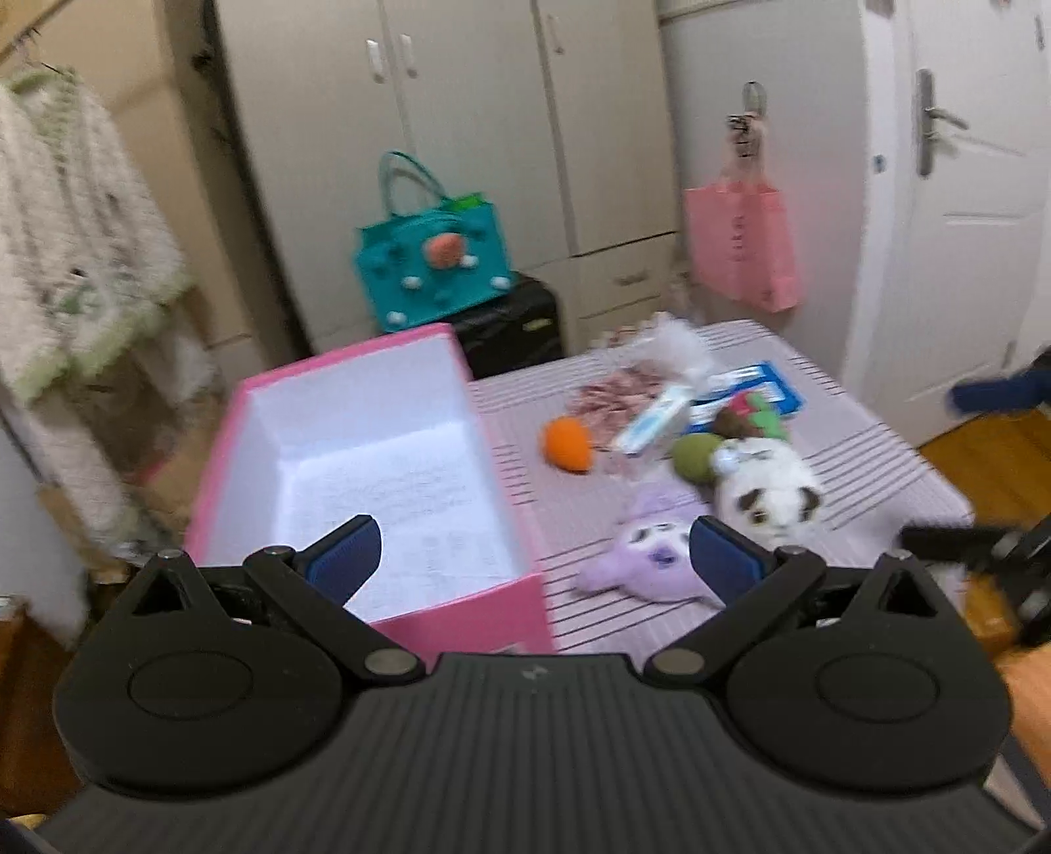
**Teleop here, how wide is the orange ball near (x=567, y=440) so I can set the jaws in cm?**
~4.1 centimeters

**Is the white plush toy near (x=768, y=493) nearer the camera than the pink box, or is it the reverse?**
the white plush toy

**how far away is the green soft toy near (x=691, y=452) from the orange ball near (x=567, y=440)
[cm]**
~10.2 centimeters

